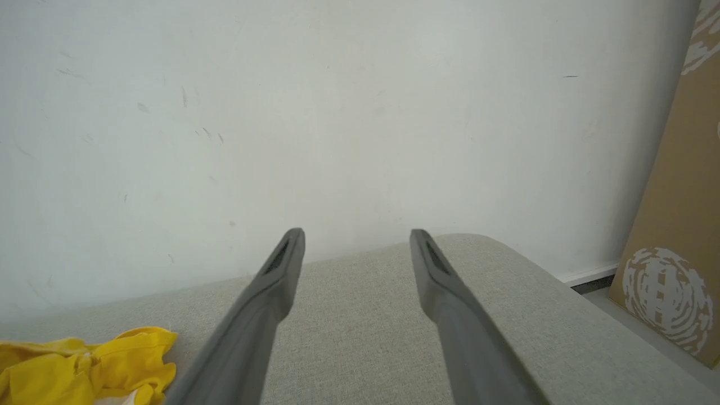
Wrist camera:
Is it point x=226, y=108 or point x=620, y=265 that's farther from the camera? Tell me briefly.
In this photo, of point x=226, y=108 and point x=620, y=265, the more distant one is point x=620, y=265.
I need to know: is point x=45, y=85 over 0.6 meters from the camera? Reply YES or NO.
NO.
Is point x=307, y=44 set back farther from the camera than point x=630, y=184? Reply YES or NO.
NO.
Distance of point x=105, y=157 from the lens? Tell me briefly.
The depth of point x=105, y=157 is 0.418 meters.
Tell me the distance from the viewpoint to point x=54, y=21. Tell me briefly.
Along the camera's viewing axis, point x=54, y=21 is 0.349 meters out.
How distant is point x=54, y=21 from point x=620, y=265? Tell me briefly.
In the real scene, point x=620, y=265 and point x=54, y=21 are separated by 1.187 meters, point to point.
